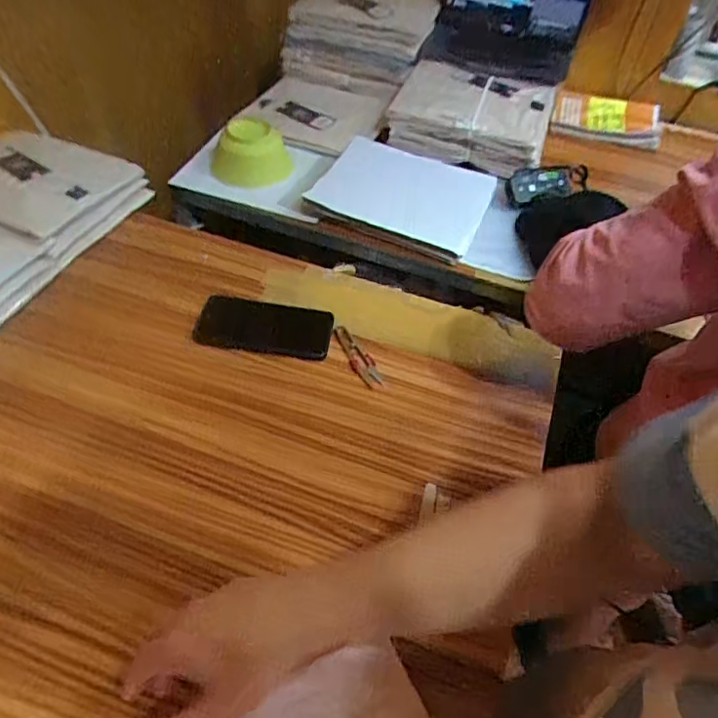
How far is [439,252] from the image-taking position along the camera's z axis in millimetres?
809

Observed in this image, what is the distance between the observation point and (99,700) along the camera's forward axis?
456 mm

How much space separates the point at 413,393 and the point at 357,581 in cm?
32.8

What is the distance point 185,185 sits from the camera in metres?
0.889

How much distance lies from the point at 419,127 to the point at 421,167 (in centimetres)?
6.2

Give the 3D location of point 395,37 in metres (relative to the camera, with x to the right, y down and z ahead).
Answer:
(0.061, -0.533, 0.940)

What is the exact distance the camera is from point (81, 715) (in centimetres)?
45.0

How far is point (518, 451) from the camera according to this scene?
2.076 feet

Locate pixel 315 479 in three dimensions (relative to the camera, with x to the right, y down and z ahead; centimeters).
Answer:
(-4.5, 12.6, 59.3)

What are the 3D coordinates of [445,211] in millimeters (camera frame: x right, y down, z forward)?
(163, -279, 1069)

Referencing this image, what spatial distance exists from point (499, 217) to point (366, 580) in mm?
660

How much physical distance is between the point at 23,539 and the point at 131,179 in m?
0.506

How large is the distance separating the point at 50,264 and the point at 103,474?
311mm

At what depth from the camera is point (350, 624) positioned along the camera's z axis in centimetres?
36.7

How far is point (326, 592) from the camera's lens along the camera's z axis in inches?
14.42

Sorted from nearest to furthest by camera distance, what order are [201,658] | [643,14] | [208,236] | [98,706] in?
[201,658] < [98,706] < [208,236] < [643,14]

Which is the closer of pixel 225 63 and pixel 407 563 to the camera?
pixel 407 563

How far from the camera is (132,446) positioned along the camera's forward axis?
603mm

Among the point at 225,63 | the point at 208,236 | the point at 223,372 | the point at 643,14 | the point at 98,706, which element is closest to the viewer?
the point at 98,706

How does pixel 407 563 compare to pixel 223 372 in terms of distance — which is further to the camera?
pixel 223 372

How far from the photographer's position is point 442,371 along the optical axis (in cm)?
70.0

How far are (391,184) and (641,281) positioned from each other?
25.39 inches

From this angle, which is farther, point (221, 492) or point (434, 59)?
point (434, 59)
